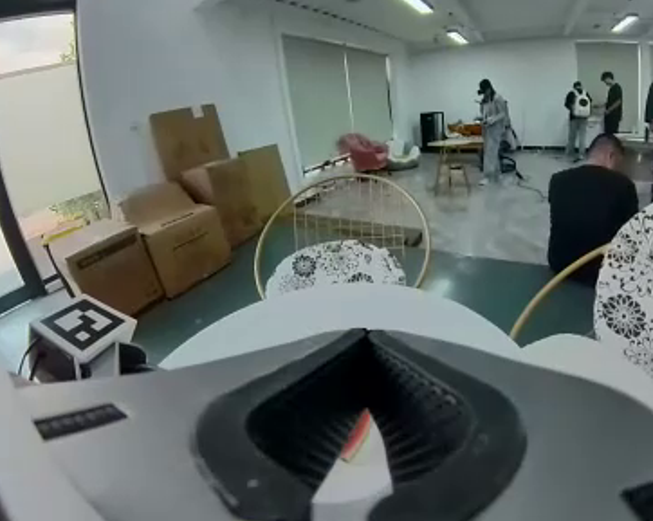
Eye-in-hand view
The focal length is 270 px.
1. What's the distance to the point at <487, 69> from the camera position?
Roughly 397 centimeters.
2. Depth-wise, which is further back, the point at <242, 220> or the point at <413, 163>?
The point at <413, 163>.
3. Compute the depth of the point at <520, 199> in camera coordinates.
Roughly 260 centimeters.
